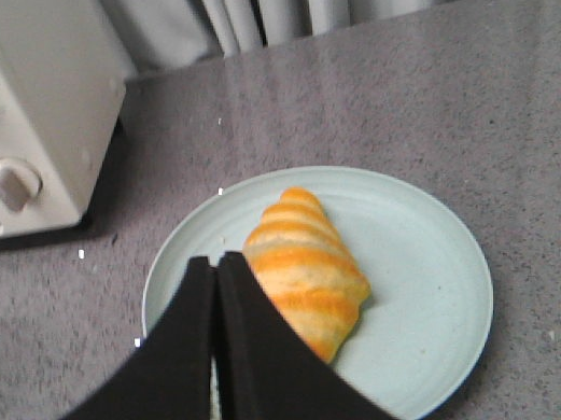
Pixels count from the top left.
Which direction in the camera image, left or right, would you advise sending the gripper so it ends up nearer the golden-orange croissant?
Right.
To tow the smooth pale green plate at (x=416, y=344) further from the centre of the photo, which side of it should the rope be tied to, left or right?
Right.
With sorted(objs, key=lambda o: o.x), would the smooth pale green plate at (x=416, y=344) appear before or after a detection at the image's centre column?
After.
